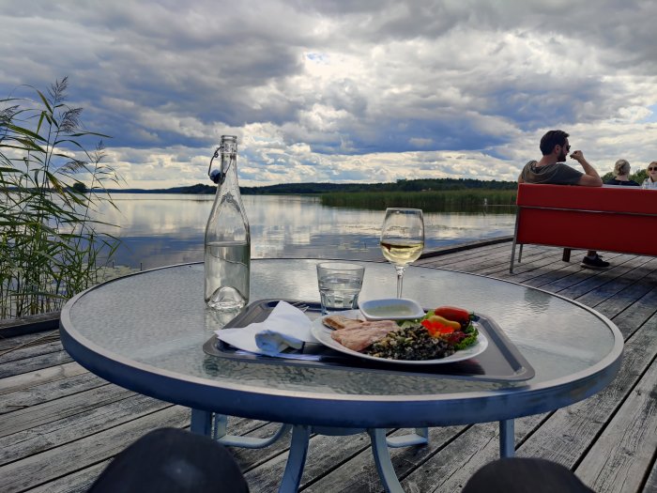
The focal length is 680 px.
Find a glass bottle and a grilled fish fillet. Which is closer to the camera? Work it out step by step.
Glass bottle: at (227, 237), depth: about 132.1 cm
Grilled fish fillet: at (359, 331), depth: about 97.1 cm
Comparison: 97.1 < 132.1
Closer to the camera: grilled fish fillet
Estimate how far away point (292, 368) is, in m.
0.925
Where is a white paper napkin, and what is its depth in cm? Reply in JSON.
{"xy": [271, 331], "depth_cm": 95.1}
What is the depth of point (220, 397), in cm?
83.7
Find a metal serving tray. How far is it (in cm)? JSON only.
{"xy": [324, 356], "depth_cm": 95.7}
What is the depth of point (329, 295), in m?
1.236
